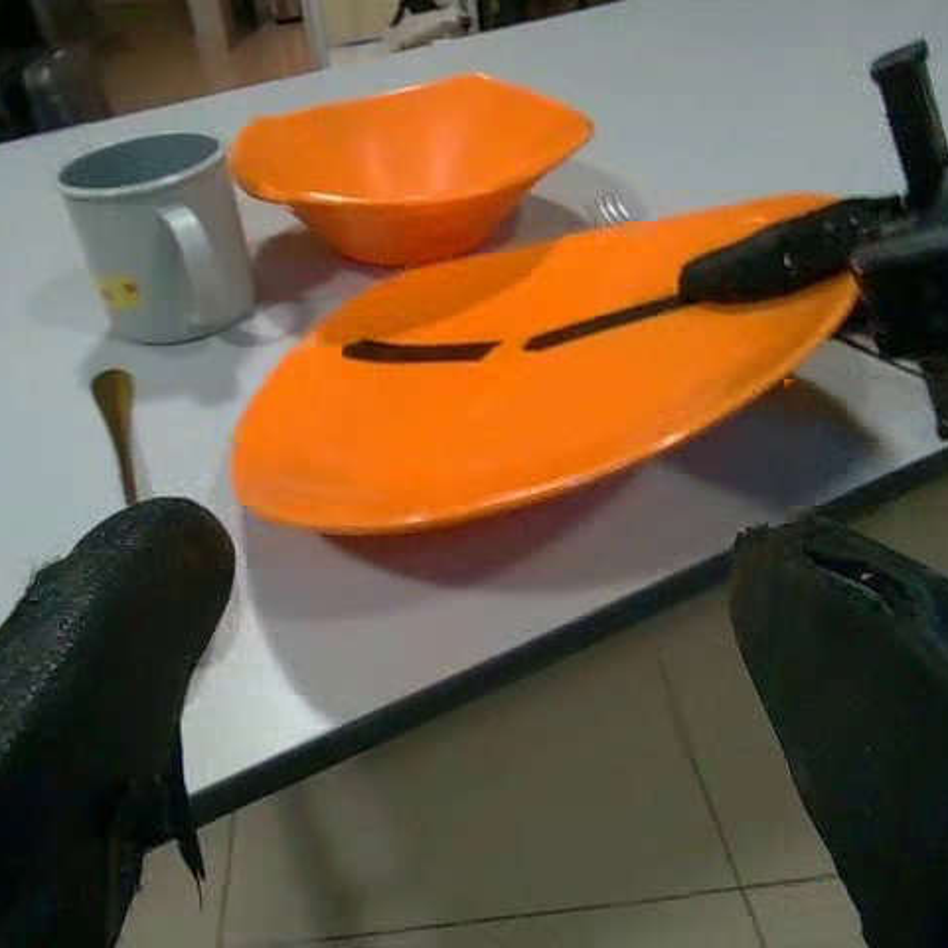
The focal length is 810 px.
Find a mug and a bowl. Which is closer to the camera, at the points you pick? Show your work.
Mug: at (153, 208), depth ≈ 34.7 cm
Bowl: at (407, 176), depth ≈ 48.2 cm
Compare the depths: 34.7 < 48.2
Answer: mug
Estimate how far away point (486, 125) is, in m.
0.472
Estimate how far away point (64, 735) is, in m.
0.062
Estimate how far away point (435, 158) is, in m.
0.482
